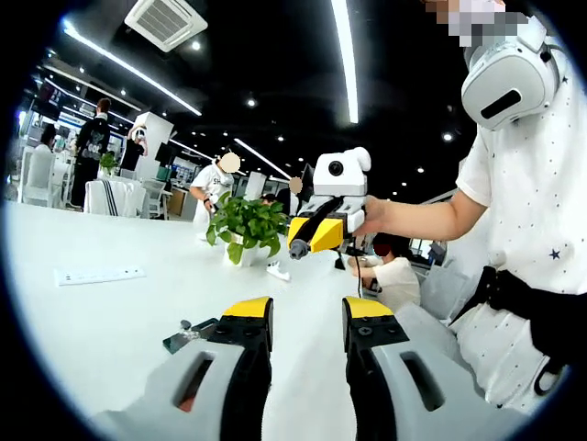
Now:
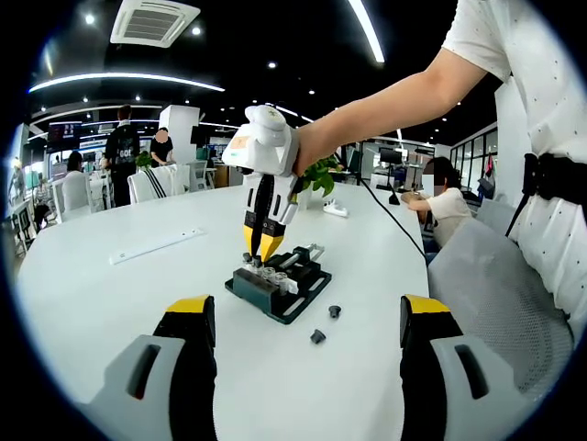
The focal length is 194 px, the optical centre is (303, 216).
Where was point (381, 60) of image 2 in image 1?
[354, 121]
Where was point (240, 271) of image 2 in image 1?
[177, 335]
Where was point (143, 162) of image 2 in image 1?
[107, 163]
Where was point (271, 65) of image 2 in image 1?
[251, 103]
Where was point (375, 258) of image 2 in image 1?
[310, 332]
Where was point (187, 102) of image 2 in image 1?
[164, 114]
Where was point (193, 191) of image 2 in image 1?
[143, 218]
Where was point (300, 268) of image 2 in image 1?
hidden
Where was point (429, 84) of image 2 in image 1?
moved
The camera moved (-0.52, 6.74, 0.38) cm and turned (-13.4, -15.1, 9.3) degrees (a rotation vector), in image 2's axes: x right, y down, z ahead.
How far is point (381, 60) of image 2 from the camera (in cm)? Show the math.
Match in image 1: (354, 121)
Lens distortion: too large to triangulate
Depth by eye ~ 175.1 cm
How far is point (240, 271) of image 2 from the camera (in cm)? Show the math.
Match in image 1: (177, 335)
Lens distortion: too large to triangulate
Depth by eye ~ 28.4 cm
